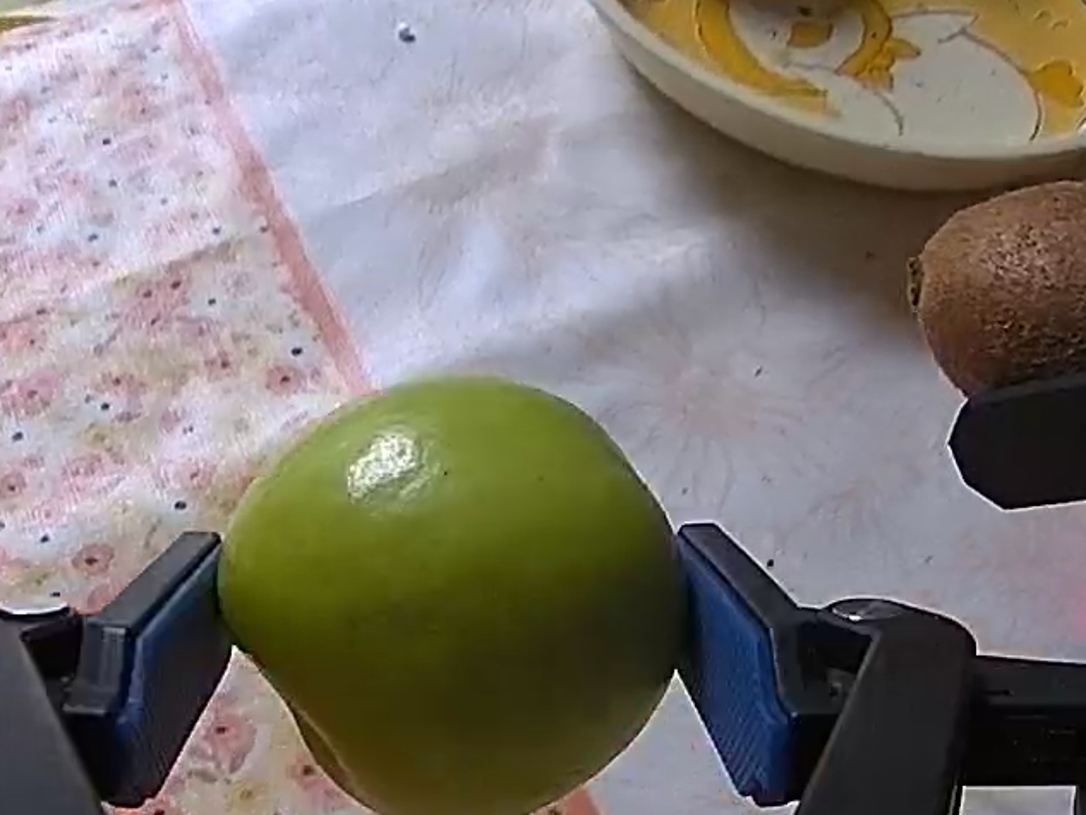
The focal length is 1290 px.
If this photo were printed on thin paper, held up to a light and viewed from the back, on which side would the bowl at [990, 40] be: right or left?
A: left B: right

A

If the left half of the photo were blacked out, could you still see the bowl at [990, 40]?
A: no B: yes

B

